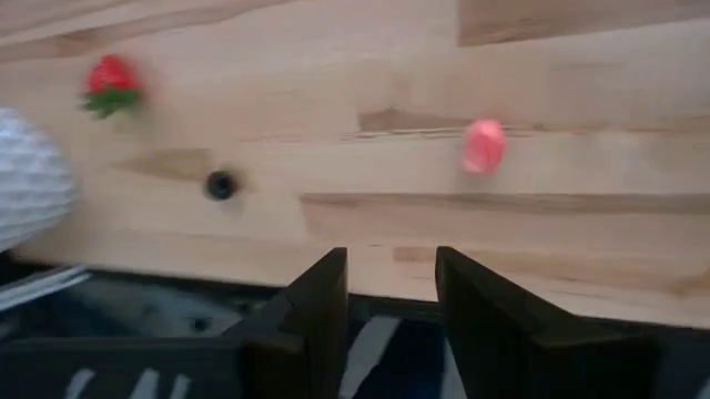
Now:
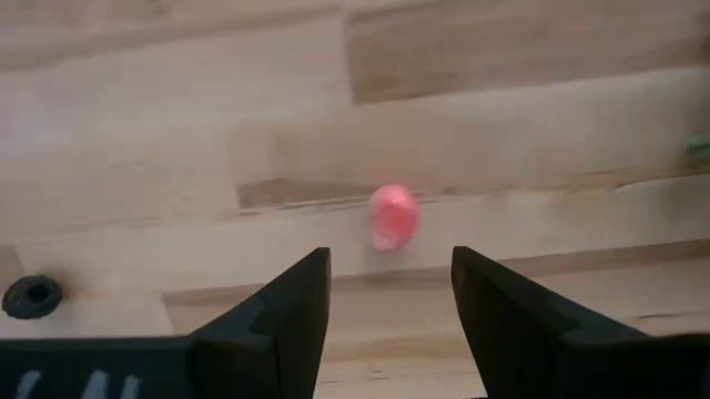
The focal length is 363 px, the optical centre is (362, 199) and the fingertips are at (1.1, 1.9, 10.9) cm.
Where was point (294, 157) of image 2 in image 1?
[405, 92]
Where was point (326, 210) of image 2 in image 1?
[428, 137]
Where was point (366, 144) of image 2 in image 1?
[467, 82]
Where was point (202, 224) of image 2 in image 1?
[331, 143]
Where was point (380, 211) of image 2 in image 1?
[472, 142]
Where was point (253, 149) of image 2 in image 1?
[373, 84]
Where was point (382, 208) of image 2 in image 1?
[474, 140]
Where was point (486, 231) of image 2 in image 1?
[570, 166]
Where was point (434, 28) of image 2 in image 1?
out of view
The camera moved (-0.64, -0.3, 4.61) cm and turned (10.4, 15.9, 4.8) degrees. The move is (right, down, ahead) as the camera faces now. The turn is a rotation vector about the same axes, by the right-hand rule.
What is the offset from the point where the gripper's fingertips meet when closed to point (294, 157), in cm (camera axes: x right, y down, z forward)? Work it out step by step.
Match in image 1: (405, 92)
Lens distortion: small
With the camera's turn undone = (405, 92) rotated by (-10.4, -15.9, -4.8) degrees = (297, 161)
Parallax in y = 161 - 157 = 4 px, too small to triangulate
Estimated depth ~ 17.8 cm
Right of the camera = (x - centre x) * depth / focal length = (294 - 362) * 17.8 / 363 = -3.3 cm
Down from the camera = (y - centre y) * depth / focal length = (157 - 199) * 17.8 / 363 = -2.1 cm
From the fingertips = (right, down, depth) - fingertips = (-3.3, -2.1, 17.8) - (1.1, 1.9, 10.9) = (-4.4, -4.0, 6.9) cm
Between the fingers? no
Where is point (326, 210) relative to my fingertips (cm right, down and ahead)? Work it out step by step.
Match in image 1: (428, 137)
Lens distortion: small
With the camera's turn undone = (428, 137) rotated by (-10.4, -15.9, -4.8) degrees = (324, 203)
Parallax in y = 203 - 210 = -7 px, too small to triangulate
Estimated depth ~ 18.6 cm
Right of the camera = (x - centre x) * depth / focal length = (326 - 362) * 18.6 / 363 = -1.8 cm
Down from the camera = (y - centre y) * depth / focal length = (210 - 199) * 18.6 / 363 = 0.6 cm
From the fingertips = (right, down, depth) - fingertips = (-1.8, 0.6, 18.6) - (1.1, 1.9, 10.9) = (-2.9, -1.3, 7.7) cm
Between the fingers? no
